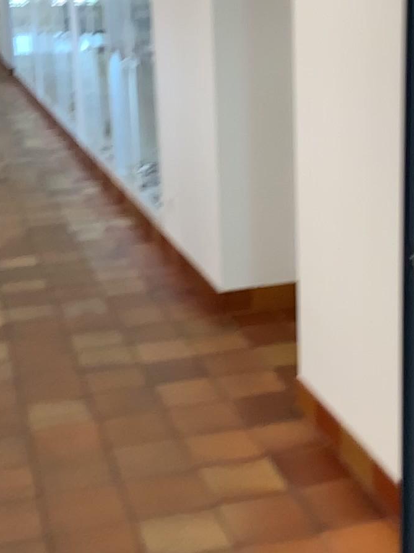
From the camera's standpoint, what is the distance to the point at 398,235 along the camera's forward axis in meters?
1.56

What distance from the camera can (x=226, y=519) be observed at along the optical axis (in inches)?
122

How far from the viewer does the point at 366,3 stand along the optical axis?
280 centimetres

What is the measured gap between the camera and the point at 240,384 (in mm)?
4104

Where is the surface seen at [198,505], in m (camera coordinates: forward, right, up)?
(3.18, -0.02, -0.72)

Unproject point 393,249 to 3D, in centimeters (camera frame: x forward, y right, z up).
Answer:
(273, 52, 7)

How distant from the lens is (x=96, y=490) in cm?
330

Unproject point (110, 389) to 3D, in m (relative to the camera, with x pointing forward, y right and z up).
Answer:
(4.10, -0.39, -0.46)

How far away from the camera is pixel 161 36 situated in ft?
15.8

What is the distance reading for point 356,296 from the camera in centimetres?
301

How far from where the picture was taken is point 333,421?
344 centimetres

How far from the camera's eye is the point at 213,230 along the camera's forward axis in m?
4.76
